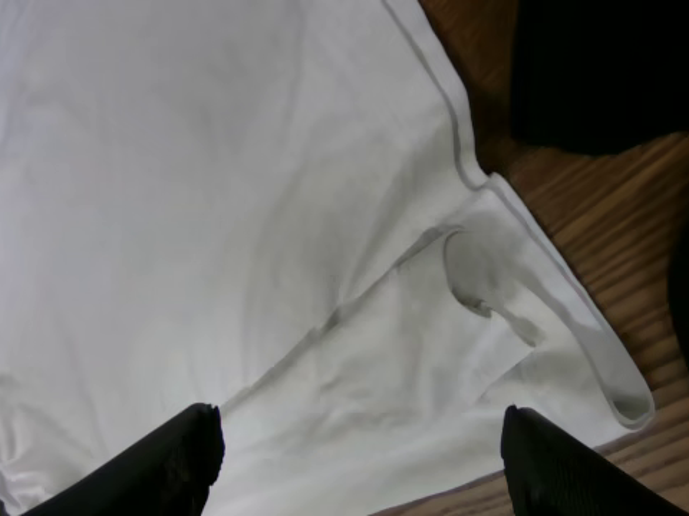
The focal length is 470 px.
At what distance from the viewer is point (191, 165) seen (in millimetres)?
226

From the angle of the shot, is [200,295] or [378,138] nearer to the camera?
[378,138]

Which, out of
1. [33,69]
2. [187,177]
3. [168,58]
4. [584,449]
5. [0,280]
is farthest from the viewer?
[0,280]

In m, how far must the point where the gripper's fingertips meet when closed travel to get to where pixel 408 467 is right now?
0.160

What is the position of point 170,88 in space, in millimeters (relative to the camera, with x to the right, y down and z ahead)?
(-79, -78, 214)

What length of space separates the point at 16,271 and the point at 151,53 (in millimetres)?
225

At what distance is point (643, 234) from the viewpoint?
0.147 m

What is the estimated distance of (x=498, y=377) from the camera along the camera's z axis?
19.1 cm

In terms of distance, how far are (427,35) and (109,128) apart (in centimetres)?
17.3

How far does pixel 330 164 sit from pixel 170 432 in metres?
0.133

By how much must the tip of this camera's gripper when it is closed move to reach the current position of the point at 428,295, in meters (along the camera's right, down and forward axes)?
(0.032, -0.019, 0.097)

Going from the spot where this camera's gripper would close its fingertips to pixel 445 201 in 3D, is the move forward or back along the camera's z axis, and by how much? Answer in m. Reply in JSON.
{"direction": "forward", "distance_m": 0.078}

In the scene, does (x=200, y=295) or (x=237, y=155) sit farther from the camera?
(x=200, y=295)

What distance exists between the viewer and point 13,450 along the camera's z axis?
0.490 metres

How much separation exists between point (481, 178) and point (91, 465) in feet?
1.387

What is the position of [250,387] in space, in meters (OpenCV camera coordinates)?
(-0.054, 0.074, 0.269)

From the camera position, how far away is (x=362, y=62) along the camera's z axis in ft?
0.553

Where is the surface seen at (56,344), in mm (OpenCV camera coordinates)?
(-217, 66, 358)

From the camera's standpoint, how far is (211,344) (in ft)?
0.890

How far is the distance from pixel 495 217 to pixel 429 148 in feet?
0.114

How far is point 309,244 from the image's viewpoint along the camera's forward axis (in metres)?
0.211

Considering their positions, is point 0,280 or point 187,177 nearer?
point 187,177

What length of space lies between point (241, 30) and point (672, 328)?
194mm

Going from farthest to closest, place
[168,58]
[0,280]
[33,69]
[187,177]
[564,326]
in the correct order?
[0,280], [33,69], [187,177], [168,58], [564,326]

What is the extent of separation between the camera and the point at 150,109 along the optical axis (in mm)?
225

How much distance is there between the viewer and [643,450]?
17.4 centimetres

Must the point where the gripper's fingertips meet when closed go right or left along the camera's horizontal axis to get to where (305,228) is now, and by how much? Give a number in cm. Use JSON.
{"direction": "left", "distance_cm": 2.1}
